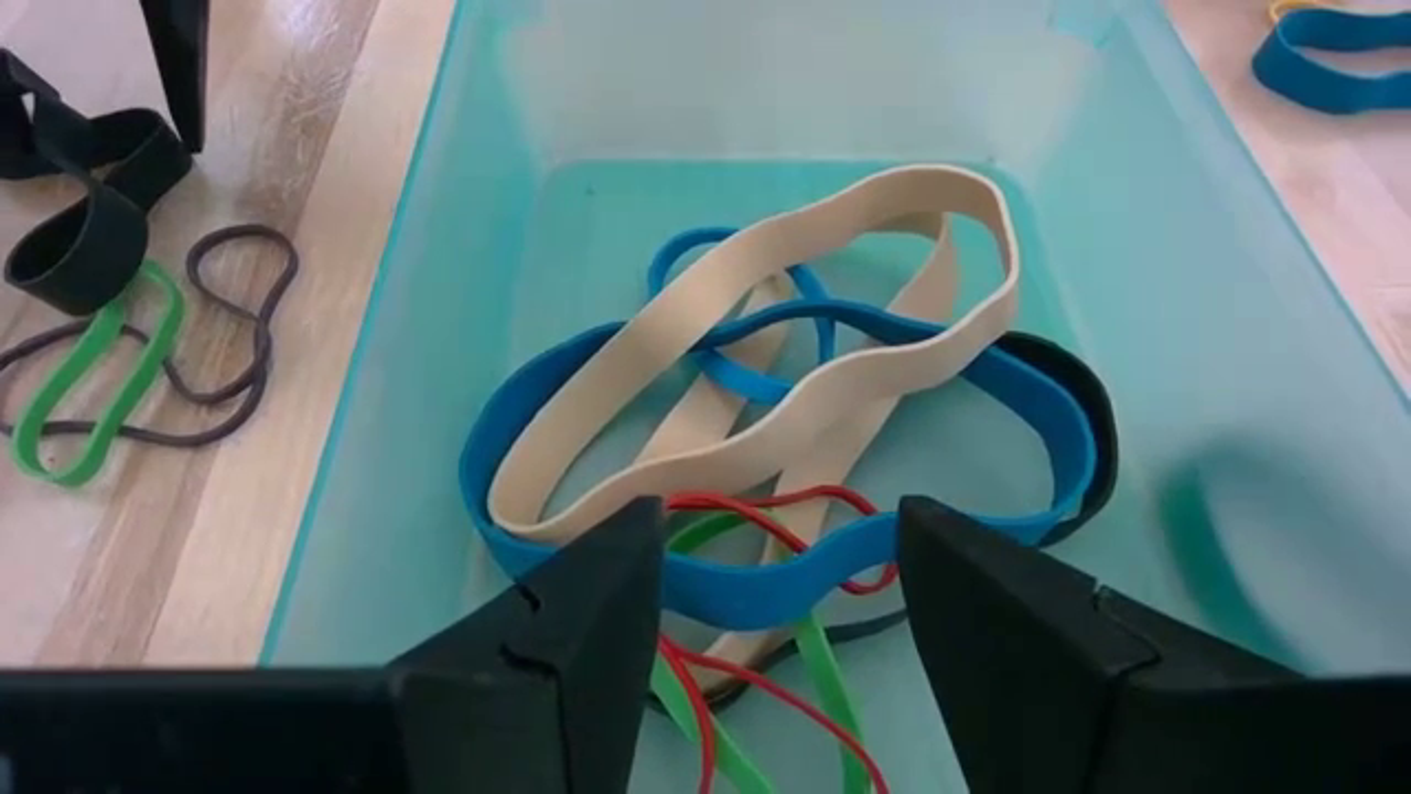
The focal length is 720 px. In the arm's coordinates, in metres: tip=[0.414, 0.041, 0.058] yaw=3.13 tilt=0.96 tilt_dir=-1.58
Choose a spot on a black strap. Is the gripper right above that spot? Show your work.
Black strap: at (76, 261)
Spot straight below the gripper: (765, 593)
Gap right in the picture ≈ -0.181 m
Gap up in the picture ≈ 0.092 m
Picture right, in the arm's axes = (cos(yaw), sin(yaw)) = (cos(3.13), sin(3.13)) = (-1.000, 0.012)
Picture up, in the arm's axes = (-sin(yaw), cos(yaw)) = (-0.012, -1.000)
Move = gap right × picture right + gap up × picture up = -0.181 × (-1.000, 0.012) + 0.092 × (-0.012, -1.000) = (0.180, -0.094) m
Target = tip + move = (0.414, 0.041) + (0.180, -0.094) = (0.594, -0.053) m
Length of the move = √(0.180² + (-0.094)²) = 0.203 m
Lined up (within 0.02 m)? 0.203 ≥ 0.02, so no
